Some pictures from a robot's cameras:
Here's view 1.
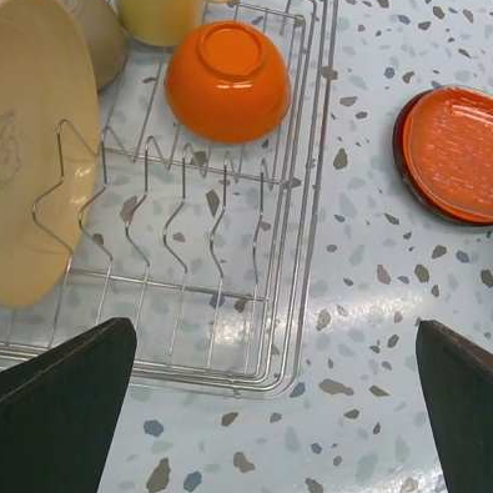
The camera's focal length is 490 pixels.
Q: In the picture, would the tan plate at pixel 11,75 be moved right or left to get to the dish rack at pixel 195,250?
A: Right
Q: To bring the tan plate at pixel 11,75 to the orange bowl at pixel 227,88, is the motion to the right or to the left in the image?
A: Right
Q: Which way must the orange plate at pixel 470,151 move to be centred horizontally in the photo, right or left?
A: Left
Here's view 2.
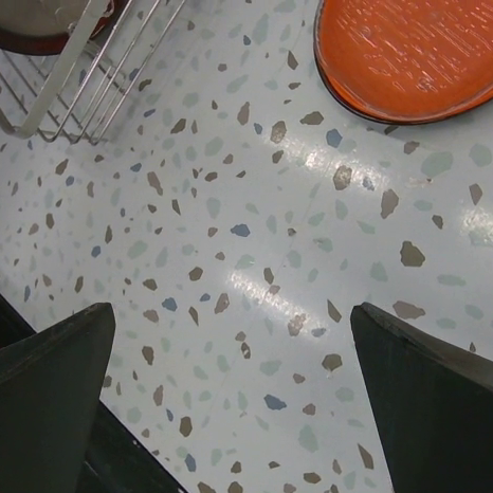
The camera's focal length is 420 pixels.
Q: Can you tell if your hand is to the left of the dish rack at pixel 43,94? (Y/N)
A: N
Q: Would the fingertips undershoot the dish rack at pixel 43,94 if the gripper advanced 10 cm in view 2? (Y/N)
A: Y
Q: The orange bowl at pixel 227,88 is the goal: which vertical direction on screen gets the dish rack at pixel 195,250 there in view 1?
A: Up
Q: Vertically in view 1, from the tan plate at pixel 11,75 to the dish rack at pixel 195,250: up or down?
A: Down
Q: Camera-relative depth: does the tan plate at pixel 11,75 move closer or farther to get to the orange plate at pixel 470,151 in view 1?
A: Farther
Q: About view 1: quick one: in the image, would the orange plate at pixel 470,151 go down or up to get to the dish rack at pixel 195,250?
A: Down
